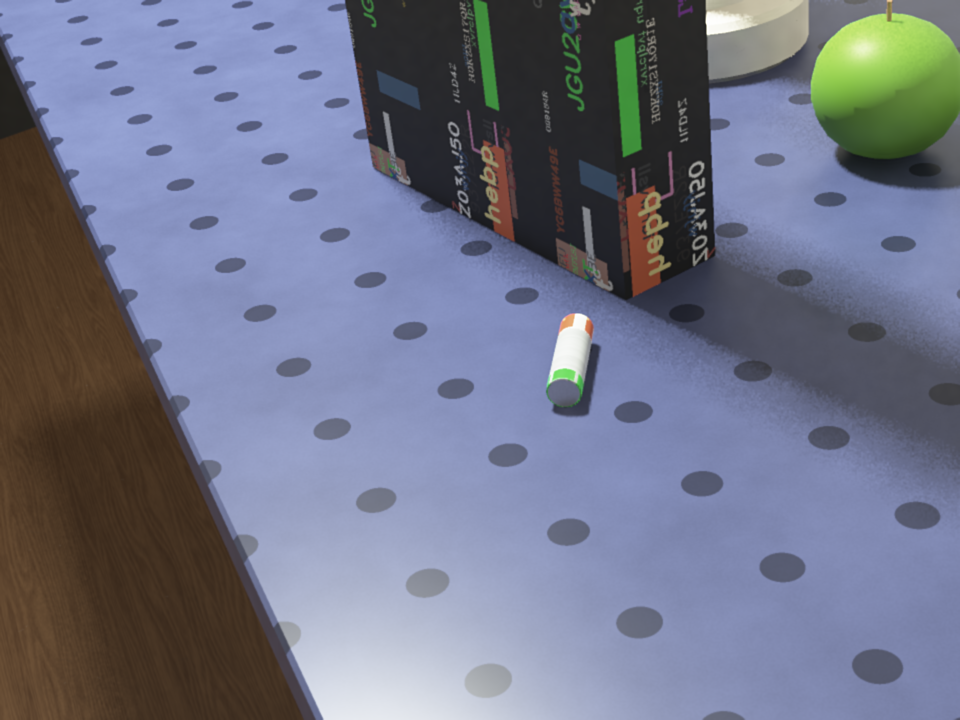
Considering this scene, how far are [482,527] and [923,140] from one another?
0.329m

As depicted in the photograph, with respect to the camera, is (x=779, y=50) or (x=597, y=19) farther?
(x=779, y=50)

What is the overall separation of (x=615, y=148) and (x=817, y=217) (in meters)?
0.135

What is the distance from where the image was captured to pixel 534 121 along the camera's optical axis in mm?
684

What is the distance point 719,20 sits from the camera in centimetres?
86.2

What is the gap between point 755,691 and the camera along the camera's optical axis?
47.4 cm

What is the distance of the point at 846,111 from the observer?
740 mm

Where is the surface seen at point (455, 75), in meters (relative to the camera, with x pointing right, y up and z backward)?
(-0.012, 0.134, -0.723)

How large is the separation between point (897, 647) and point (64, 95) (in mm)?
688

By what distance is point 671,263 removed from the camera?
27.18 inches

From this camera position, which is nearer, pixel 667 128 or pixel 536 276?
pixel 667 128

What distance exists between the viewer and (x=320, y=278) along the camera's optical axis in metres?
0.733

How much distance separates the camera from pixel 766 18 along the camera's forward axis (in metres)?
0.864

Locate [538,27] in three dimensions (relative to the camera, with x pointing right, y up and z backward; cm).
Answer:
(2.5, 14.2, -65.2)

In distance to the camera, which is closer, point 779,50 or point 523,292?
point 523,292

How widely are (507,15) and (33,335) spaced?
212.9 centimetres

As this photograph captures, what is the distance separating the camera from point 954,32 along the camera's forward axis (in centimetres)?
89.9
